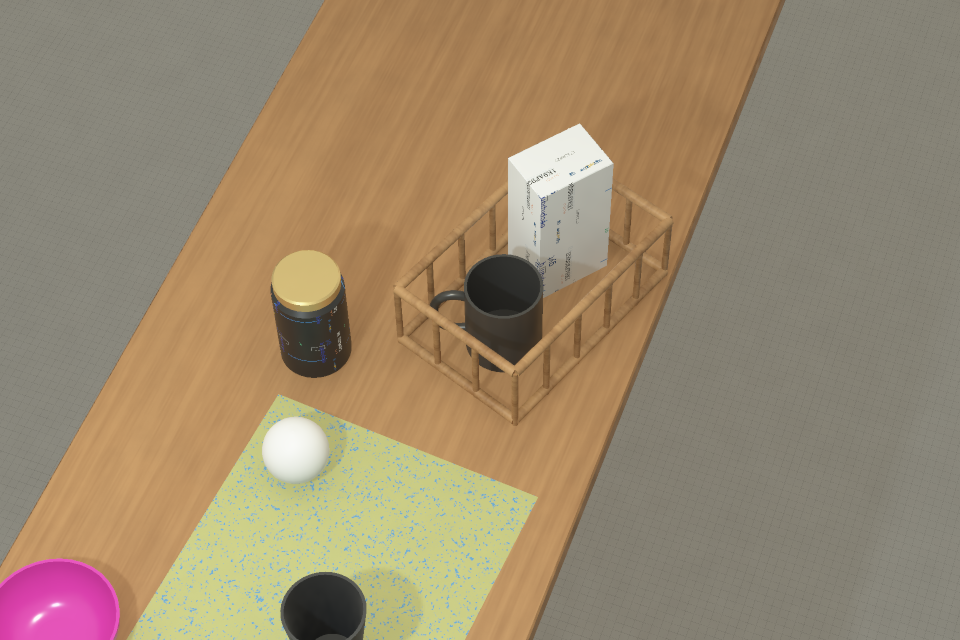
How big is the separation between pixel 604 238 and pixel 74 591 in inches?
25.69

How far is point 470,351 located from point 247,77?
1432 mm

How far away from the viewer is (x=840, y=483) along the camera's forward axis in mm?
2924

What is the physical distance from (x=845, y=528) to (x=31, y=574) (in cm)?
136.2

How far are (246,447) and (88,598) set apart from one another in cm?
22.5

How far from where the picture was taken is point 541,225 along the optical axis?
2.02m

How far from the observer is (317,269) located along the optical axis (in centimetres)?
199.3

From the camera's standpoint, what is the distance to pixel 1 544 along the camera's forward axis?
2884mm

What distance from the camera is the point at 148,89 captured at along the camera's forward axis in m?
3.38

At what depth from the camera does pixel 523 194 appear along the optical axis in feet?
6.65

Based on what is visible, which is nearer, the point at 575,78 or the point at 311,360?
the point at 311,360

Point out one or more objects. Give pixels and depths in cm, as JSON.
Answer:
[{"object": "mug", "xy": [501, 296], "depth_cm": 210.1}, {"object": "box", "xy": [560, 207], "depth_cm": 201.9}]

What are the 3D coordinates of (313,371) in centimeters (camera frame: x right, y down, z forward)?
(-17.1, 5.3, 206.2)

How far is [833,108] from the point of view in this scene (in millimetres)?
3334

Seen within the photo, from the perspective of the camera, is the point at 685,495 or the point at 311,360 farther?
the point at 685,495

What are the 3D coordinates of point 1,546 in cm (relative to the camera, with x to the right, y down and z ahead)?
(-68.8, 32.6, 288.2)

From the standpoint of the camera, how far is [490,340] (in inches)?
80.13

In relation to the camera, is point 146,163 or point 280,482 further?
point 146,163
